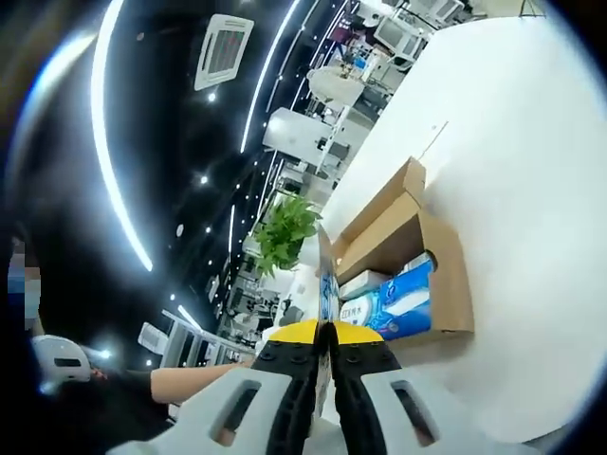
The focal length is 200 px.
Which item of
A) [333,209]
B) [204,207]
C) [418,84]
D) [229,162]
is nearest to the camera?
[418,84]

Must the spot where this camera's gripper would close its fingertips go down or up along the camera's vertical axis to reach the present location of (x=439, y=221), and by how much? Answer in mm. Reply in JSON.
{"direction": "up", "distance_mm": 70}

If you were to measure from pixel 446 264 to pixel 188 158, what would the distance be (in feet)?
10.132

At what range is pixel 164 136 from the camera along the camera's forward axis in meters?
1.548

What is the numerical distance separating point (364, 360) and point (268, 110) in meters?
5.774

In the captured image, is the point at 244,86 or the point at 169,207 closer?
the point at 169,207

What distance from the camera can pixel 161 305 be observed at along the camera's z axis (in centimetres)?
243.7

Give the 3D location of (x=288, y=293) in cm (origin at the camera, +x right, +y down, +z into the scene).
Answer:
(-23.3, 47.0, 146.8)

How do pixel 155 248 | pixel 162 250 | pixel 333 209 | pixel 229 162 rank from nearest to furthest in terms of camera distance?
1. pixel 333 209
2. pixel 155 248
3. pixel 162 250
4. pixel 229 162

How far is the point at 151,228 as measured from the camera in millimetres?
1943

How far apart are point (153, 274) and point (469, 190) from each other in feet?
11.110

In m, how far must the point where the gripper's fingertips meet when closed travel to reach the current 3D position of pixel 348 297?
0.290

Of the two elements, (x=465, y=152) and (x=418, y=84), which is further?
(x=418, y=84)

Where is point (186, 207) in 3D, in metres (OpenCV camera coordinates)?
(-2.186, -0.409, 2.747)

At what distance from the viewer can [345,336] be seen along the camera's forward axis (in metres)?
0.090

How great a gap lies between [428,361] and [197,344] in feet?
11.390

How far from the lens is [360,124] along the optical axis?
2699 millimetres

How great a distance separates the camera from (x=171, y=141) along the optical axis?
1709 millimetres

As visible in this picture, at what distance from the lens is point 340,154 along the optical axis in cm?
404.8

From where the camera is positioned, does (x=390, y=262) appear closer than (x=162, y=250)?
Yes

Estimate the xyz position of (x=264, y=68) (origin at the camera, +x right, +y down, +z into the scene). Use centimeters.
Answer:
(-106.3, -314.7, 278.3)

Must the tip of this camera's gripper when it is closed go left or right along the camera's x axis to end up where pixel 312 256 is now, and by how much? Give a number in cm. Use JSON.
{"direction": "left", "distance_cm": 3.9}

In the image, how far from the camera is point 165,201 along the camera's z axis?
6.916 feet

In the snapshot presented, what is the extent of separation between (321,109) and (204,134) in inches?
151.18

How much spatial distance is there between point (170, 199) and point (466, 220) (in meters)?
3.070

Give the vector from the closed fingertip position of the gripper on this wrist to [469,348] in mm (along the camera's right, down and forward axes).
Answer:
(167, 83, 29)

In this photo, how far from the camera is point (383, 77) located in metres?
2.067
